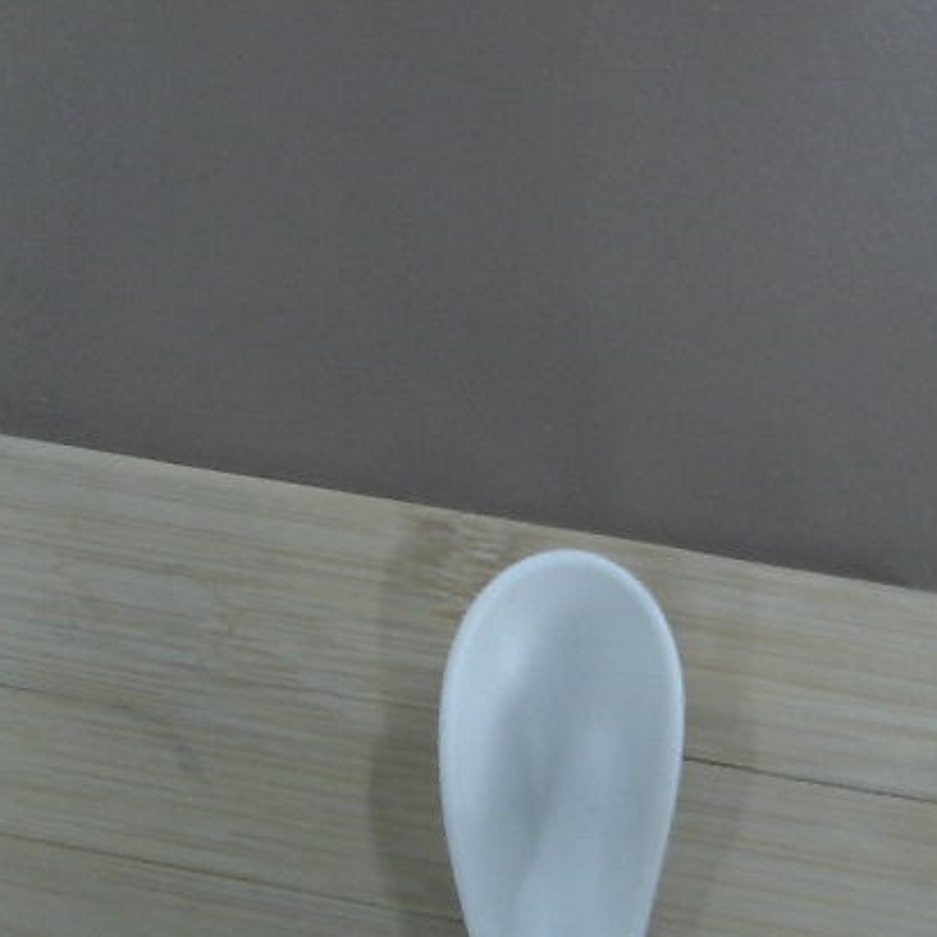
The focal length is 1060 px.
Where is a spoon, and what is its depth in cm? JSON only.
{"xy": [563, 682], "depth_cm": 16.4}
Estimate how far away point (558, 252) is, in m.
0.206
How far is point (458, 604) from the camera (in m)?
0.176
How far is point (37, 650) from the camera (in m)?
0.174
